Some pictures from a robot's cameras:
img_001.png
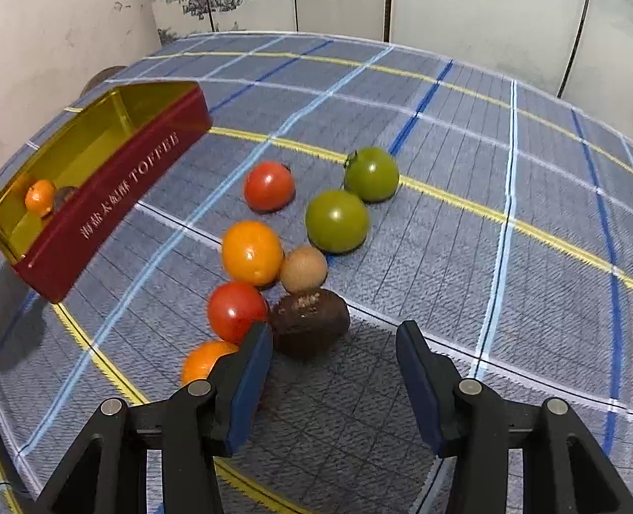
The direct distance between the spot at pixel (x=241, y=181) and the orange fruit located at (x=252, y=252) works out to 10 cm.
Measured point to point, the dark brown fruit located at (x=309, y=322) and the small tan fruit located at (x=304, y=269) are 3 cm apart.
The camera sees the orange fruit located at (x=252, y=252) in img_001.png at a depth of 15 cm.
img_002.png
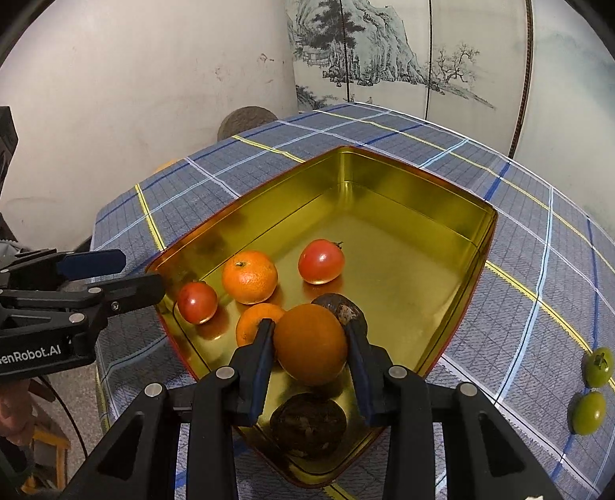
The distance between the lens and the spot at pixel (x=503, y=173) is 30 cm.
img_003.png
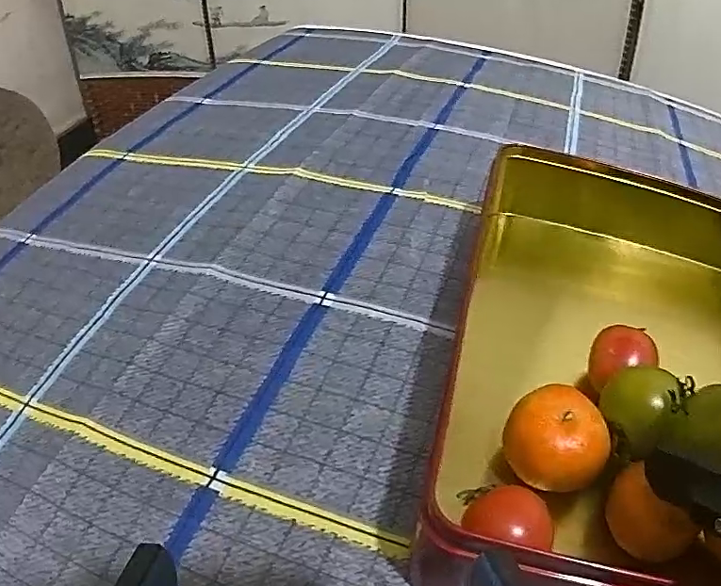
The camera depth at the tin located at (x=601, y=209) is 32 cm.
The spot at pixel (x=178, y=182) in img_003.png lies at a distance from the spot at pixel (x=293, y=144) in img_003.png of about 9 cm.
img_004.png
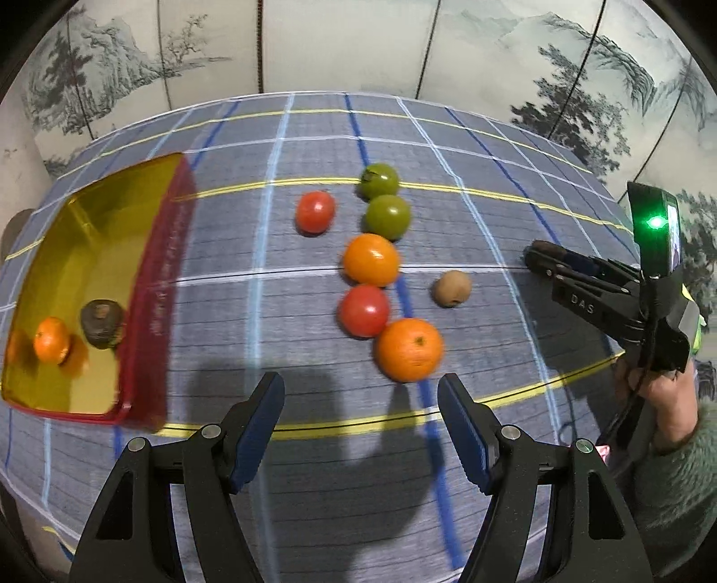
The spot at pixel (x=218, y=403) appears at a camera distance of 14 cm.
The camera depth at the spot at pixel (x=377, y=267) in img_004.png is 17 cm.
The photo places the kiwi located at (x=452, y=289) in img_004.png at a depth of 18 cm.
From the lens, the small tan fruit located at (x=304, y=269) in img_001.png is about 16 cm away.
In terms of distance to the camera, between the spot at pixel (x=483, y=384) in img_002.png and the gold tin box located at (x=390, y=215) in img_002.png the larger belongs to the gold tin box located at (x=390, y=215) in img_002.png.
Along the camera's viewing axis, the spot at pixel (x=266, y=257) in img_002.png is 17 cm out.
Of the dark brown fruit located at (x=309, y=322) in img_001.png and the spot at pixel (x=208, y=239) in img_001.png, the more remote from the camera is the spot at pixel (x=208, y=239) in img_001.png.
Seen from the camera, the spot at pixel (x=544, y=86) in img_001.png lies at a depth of 54 cm.
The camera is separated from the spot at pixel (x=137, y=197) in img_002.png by 34 cm.
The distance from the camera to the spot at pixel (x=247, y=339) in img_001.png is 10 cm.
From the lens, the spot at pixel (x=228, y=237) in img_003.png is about 32 cm away.
